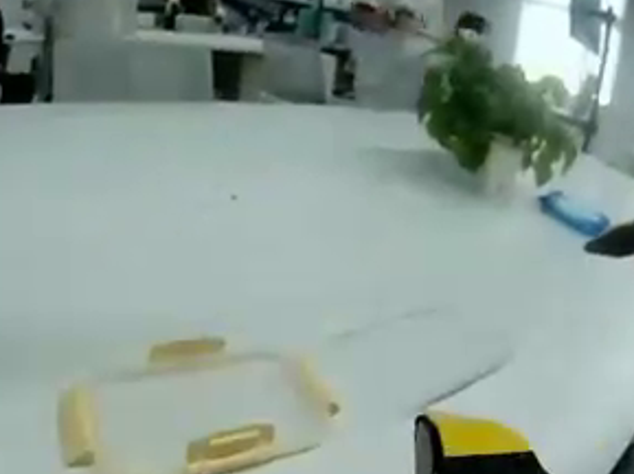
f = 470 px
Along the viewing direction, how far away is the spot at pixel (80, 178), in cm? 62.4 cm
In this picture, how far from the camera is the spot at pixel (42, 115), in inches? 34.7 in
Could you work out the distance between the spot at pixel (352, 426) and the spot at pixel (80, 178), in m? 0.528 m
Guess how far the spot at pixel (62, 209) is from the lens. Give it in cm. 53.1 cm
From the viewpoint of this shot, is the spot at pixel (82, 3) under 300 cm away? Yes
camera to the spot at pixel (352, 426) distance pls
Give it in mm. 345 mm
